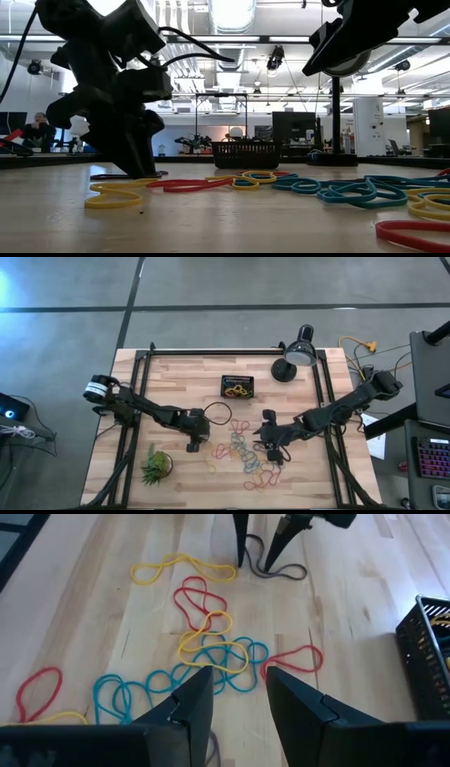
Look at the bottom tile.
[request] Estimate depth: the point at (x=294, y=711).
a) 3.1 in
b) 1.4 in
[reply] a) 3.1 in
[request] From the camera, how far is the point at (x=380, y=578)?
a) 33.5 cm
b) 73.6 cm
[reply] a) 33.5 cm
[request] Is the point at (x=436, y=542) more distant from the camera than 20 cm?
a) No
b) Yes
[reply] b) Yes
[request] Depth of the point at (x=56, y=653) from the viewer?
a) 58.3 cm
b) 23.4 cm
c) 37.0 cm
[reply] b) 23.4 cm
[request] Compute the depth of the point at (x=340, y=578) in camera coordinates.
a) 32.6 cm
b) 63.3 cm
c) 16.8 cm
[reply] a) 32.6 cm
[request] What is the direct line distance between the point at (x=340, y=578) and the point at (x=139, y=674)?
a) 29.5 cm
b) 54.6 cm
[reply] a) 29.5 cm
